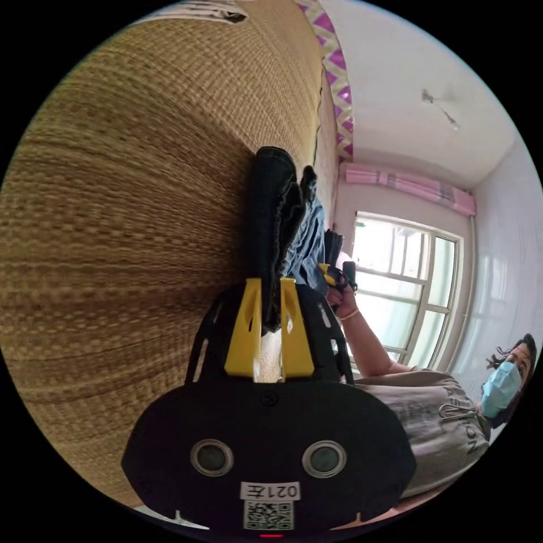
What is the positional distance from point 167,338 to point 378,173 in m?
2.534

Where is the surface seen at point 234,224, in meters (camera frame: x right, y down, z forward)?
(-0.043, -0.059, 0.171)

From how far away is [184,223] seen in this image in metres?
0.113

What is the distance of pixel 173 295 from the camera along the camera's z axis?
11.7 cm

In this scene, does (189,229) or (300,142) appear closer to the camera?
(189,229)

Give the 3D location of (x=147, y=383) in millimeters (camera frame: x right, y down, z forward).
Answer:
(-109, 93, 93)

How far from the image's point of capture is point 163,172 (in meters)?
0.082

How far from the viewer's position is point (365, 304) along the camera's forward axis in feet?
6.758

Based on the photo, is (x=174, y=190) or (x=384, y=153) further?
(x=384, y=153)

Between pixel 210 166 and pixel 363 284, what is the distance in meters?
2.355

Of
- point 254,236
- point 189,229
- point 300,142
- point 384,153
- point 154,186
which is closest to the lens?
point 154,186

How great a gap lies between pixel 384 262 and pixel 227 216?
7.834ft

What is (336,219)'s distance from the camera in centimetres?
199.3

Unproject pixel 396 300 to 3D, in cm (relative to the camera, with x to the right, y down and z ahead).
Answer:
(180.2, 35.3, 189.2)

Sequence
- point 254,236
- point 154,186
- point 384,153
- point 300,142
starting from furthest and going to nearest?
point 384,153
point 300,142
point 254,236
point 154,186

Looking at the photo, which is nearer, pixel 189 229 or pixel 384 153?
pixel 189 229

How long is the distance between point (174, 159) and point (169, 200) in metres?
0.033

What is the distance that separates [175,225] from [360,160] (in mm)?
2692

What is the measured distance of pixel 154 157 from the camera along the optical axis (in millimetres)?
72

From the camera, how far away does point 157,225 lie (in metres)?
0.092

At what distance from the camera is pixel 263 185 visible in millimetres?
160

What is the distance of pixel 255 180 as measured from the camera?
0.160m

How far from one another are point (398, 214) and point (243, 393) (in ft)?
8.181
